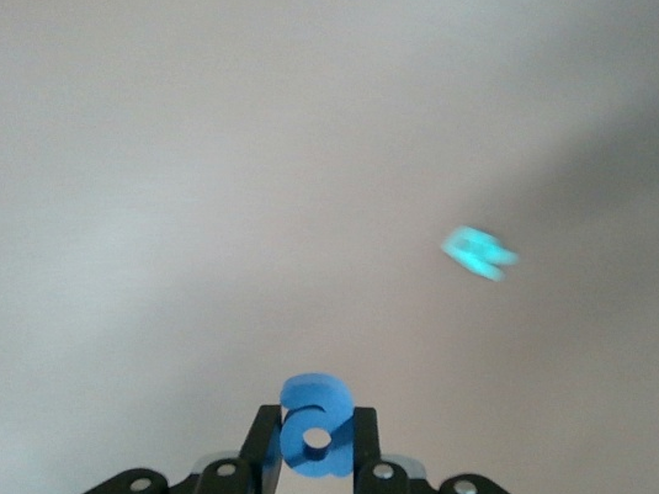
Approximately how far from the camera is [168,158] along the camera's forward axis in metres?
0.355

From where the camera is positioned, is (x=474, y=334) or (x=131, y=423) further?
(x=131, y=423)

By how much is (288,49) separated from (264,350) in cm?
22.4

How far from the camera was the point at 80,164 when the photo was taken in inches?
14.23

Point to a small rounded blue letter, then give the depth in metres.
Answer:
(314, 430), 0.154 metres

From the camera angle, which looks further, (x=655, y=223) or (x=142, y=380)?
(x=142, y=380)

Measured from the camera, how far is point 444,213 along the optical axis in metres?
0.346

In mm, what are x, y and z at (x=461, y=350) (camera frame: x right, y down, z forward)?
(103, 81, 367)

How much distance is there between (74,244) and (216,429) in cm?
18.8

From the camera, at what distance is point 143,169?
0.358 metres

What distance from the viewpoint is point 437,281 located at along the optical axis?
1.171ft

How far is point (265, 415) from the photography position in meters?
0.149

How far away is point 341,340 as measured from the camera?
0.373 metres

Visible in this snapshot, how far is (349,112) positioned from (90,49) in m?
0.186

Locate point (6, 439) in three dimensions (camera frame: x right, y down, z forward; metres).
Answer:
(-0.284, 0.169, 0.420)

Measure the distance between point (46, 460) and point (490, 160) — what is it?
1.480 feet

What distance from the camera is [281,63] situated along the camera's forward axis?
334mm

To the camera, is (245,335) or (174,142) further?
(245,335)
